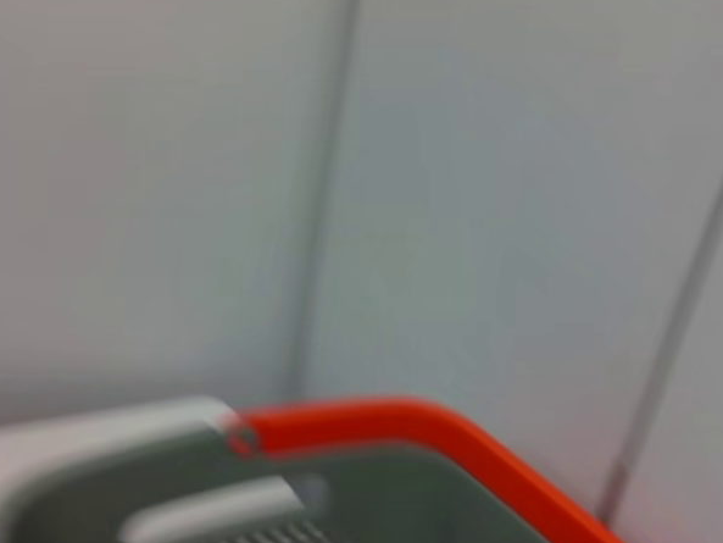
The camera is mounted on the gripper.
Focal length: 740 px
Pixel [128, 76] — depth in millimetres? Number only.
598
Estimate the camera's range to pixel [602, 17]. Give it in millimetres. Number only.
430
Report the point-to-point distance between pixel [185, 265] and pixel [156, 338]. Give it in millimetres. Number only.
79
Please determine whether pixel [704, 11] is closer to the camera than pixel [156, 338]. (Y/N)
Y
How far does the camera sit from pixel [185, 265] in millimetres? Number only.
694
